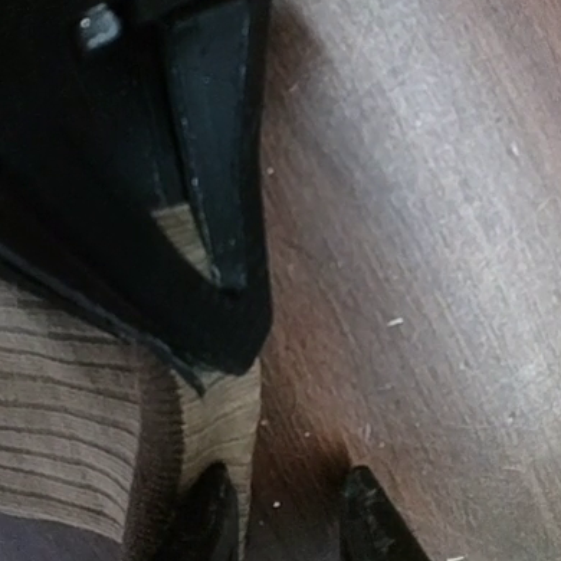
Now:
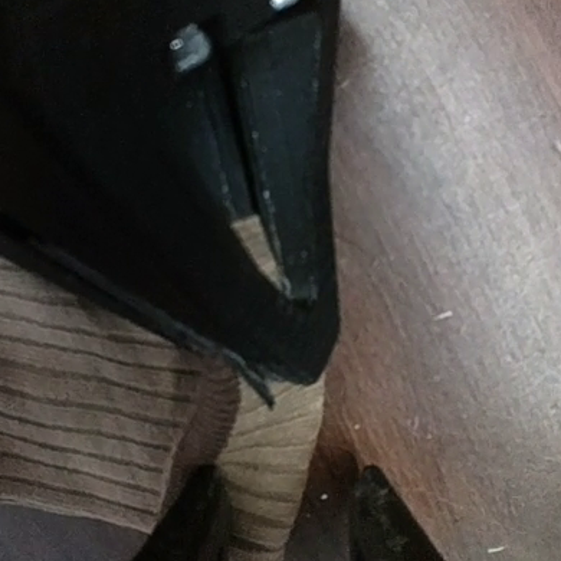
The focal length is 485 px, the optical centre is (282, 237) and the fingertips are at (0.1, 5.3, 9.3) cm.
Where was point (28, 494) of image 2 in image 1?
out of view
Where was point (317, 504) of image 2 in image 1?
[269, 512]
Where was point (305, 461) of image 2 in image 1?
[248, 454]
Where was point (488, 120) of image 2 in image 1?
[440, 123]
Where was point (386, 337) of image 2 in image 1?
[334, 344]
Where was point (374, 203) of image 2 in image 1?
[322, 208]
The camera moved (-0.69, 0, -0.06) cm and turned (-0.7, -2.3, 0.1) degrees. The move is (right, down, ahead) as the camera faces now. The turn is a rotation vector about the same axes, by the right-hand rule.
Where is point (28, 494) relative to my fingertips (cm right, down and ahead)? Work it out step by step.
Match in image 1: out of view, so can't triangulate
Depth by eye ≈ 10.1 cm
Right of the camera ≈ -6.6 cm
Down from the camera ≈ 6.6 cm
From the fingertips = (right, down, depth) - fingertips = (-6.6, 6.6, 10.1) - (0.1, 5.3, 9.3) = (-6.7, 1.3, 0.8) cm
If I closed now, would that point be between the fingertips? no
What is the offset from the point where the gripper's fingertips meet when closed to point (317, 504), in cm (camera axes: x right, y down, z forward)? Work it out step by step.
Match in image 1: (269, 512)
Lens distortion: too large to triangulate
Depth by eye ≈ 10.0 cm
Right of the camera ≈ 0.8 cm
Down from the camera ≈ 6.1 cm
From the fingertips = (right, down, depth) - fingertips = (0.8, 6.1, 10.0) - (0.1, 5.3, 9.3) = (0.7, 0.8, 0.7) cm
If I closed now, would that point be between the fingertips? maybe
